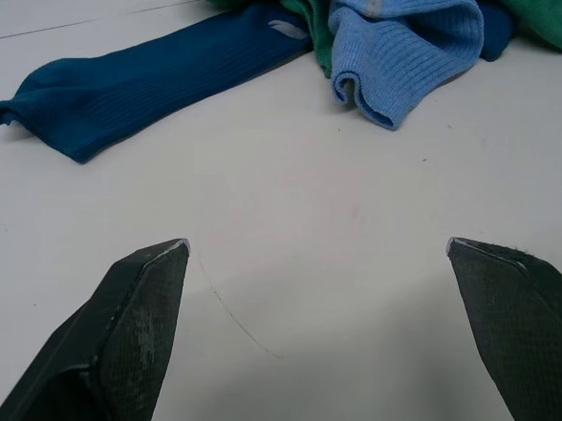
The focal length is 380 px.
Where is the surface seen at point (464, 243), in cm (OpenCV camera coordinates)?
(4.5, 0.8, 9.1)

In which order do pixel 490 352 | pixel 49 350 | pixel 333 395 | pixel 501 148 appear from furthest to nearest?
1. pixel 501 148
2. pixel 333 395
3. pixel 490 352
4. pixel 49 350

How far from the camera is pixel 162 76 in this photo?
0.736ft

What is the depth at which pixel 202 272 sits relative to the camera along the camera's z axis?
0.473ft

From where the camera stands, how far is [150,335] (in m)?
0.073

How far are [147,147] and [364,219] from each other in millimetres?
116

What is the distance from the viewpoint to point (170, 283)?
8.7 cm

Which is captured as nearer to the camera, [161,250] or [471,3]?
[161,250]

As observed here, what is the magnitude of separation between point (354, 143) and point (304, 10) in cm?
9.6

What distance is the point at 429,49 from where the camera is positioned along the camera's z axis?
0.205 m

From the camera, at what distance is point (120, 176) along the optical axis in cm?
18.3

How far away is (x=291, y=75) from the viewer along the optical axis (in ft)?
0.746

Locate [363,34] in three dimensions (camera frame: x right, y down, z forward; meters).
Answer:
(0.043, -0.091, 0.195)

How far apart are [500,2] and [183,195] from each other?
21.3 centimetres

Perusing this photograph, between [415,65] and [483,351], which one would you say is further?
[415,65]

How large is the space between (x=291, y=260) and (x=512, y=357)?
8.4cm

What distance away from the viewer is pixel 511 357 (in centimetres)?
7.4

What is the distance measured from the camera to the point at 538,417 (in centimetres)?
6.6

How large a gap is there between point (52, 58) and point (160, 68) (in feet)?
0.296

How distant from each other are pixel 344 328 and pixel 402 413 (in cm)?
3.2

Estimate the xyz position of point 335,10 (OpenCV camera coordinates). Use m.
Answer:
(0.031, -0.113, 0.213)

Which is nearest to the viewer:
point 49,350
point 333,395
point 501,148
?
point 49,350

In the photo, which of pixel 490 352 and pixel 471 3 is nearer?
pixel 490 352
